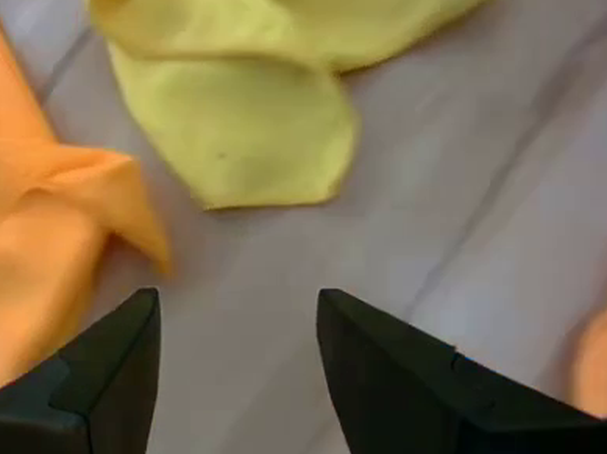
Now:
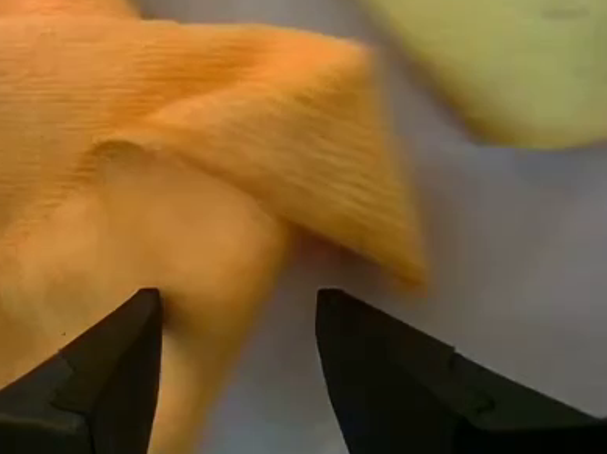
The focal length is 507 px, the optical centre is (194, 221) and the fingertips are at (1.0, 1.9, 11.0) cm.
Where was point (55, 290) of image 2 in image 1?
out of view
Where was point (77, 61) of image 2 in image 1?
[22, 155]
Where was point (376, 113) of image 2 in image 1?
[139, 184]
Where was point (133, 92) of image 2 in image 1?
[47, 170]
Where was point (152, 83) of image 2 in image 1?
[55, 166]
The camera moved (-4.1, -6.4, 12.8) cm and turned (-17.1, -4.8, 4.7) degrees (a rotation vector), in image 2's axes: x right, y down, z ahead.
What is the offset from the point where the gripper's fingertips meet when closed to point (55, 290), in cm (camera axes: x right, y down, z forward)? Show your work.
Match in image 1: out of view, so can't triangulate
Depth by eye ≈ 11.7 cm
Right of the camera = (x - centre x) × depth / focal length = (55 - 194) × 11.7 / 507 = -3.2 cm
Down from the camera = (y - centre y) × depth / focal length = (290 - 221) × 11.7 / 507 = 1.6 cm
From the fingertips = (right, down, depth) - fingertips = (-3.2, 1.6, 11.7) - (1.0, 1.9, 11.0) = (-4.2, -0.3, 0.7) cm
Between the fingers? maybe
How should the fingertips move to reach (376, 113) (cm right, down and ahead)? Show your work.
Match in image 1: (139, 184)
Lens distortion: small
Corrected for the turn = (139, 184) rotated by (17.1, 4.8, -4.7) degrees = (170, 28)
Shift in x = 170 - 376 = -206 px
Pixels from centre = 170 - 194 = -24 px
Depth = (focal length × move right - pixels from centre × move ahead) / shift = (507 × (-4.1) - (-24) × 12.8) / (-206) = (-2078.7 - (-307.2)) / (-206) = -1771.5 / (-206) = 8.6 cm
Right of the camera = (x - centre x) × depth / focal length = (376 - 194) × 8.6 / 507 = 3.1 cm
Down from the camera = (y - centre y) × depth / focal length = (113 - 221) × 8.6 / 507 = -1.8 cm
From the fingertips = (right, down, depth) - fingertips = (3.1, -1.8, 8.6) - (1.0, 1.9, 11.0) = (2.1, -3.7, -2.4) cm
Between the fingers? no
